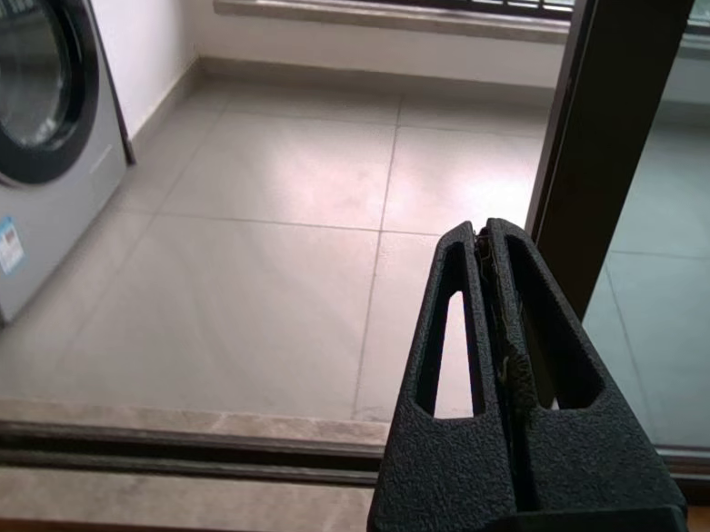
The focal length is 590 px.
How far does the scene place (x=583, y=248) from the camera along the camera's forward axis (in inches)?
24.82

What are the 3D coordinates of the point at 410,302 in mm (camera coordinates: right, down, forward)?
(129, 85, 1379)

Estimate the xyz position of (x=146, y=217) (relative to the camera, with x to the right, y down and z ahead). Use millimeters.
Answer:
(-537, -128, 1609)

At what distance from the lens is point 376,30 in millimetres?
2002

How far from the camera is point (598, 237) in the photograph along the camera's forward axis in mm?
619

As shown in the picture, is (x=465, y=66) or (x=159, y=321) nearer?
(x=159, y=321)

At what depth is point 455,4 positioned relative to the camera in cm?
202.0

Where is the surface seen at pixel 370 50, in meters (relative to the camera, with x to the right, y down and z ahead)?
(0.052, -0.758, 2.052)

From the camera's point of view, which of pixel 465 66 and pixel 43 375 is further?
pixel 465 66

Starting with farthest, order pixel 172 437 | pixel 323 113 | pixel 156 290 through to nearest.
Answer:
pixel 323 113 > pixel 156 290 > pixel 172 437

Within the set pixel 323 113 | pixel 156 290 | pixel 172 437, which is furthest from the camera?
pixel 323 113

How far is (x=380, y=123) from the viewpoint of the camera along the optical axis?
1.961m

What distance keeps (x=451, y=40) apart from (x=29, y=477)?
1687 mm

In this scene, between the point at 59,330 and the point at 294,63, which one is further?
the point at 294,63

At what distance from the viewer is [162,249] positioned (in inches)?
59.78

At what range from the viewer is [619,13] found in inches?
18.38

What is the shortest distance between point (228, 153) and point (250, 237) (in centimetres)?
40.6

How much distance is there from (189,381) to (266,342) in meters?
0.170

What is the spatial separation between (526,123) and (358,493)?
1433 millimetres

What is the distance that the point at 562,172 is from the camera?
22.62 inches

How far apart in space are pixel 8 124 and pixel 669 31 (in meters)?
1.189

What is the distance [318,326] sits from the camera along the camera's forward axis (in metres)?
1.331

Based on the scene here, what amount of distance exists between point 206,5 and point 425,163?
0.953 meters
